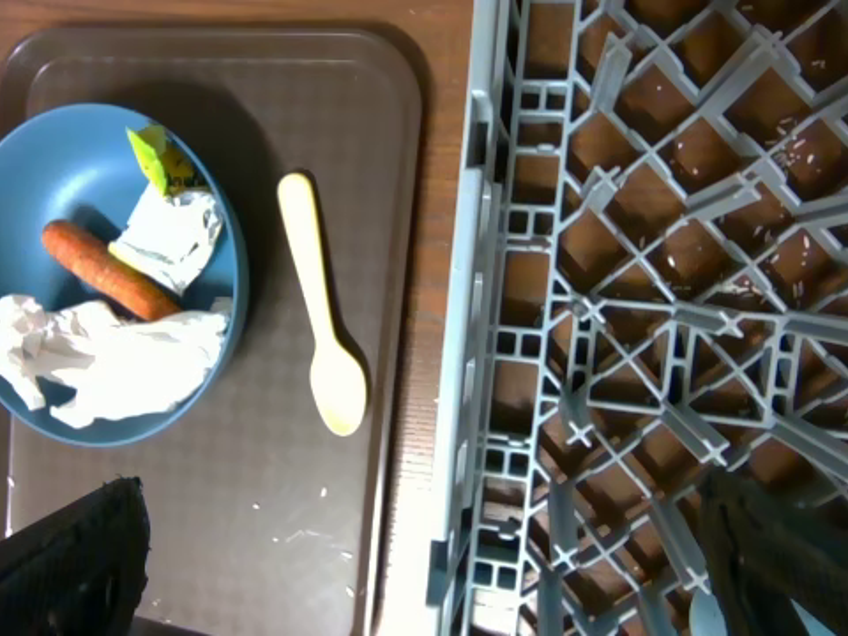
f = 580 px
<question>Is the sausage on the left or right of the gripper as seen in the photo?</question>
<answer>Left</answer>
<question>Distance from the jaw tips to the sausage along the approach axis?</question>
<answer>Around 27.0 cm</answer>
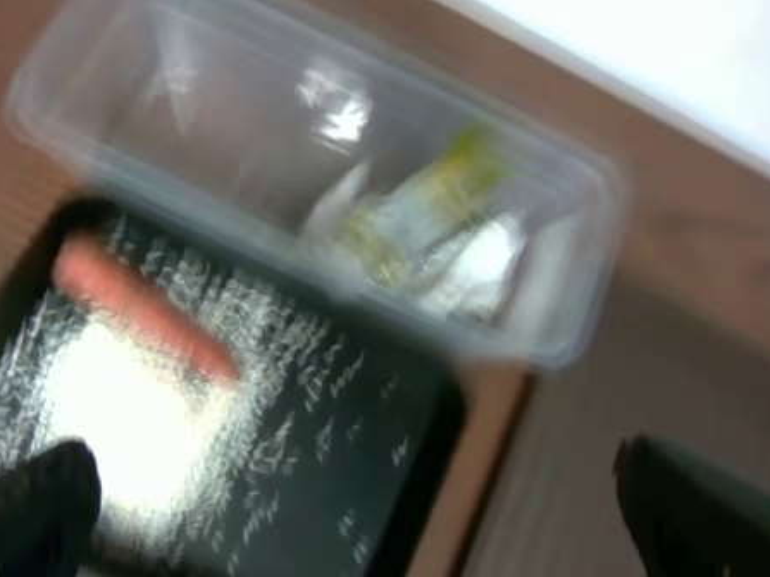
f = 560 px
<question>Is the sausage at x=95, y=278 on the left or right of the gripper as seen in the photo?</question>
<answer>Left</answer>
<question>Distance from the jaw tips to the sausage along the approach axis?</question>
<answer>Around 21.7 cm</answer>
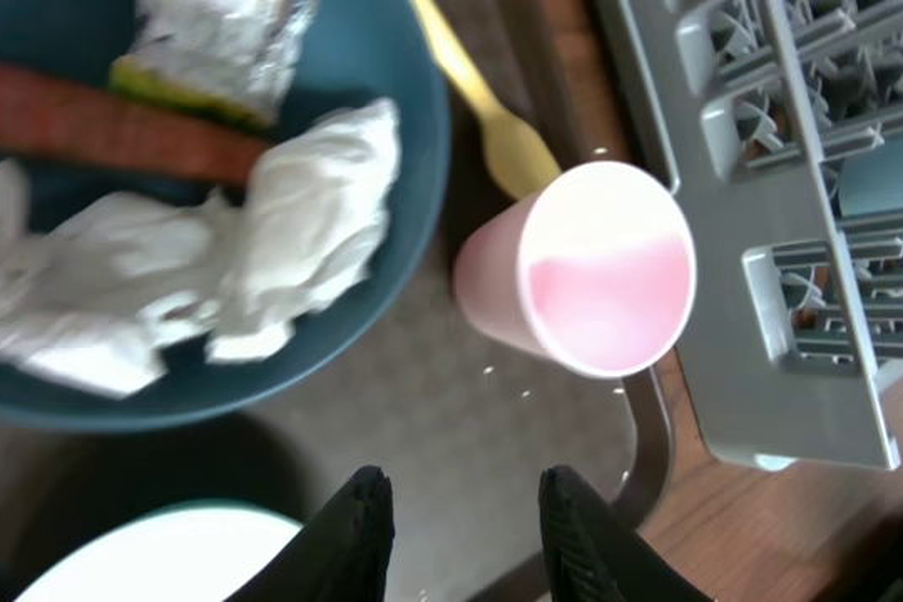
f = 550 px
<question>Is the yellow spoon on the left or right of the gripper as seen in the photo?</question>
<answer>Right</answer>
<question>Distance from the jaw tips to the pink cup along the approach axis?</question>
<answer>Around 15.8 cm</answer>
